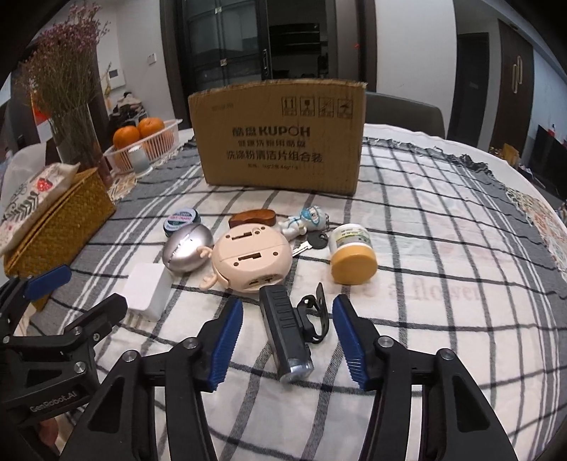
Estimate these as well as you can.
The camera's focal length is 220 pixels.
1. Is it the point at (x=174, y=364) or the point at (x=186, y=245) that's closer to the camera?
Options: the point at (x=174, y=364) | the point at (x=186, y=245)
the point at (x=174, y=364)
2. Is it the point at (x=309, y=153) or the point at (x=393, y=344) that's closer to the camera?
Options: the point at (x=393, y=344) | the point at (x=309, y=153)
the point at (x=393, y=344)
3. Is it the point at (x=193, y=256) or the point at (x=102, y=255) that's closer to the camera?
Options: the point at (x=193, y=256) | the point at (x=102, y=255)
the point at (x=193, y=256)
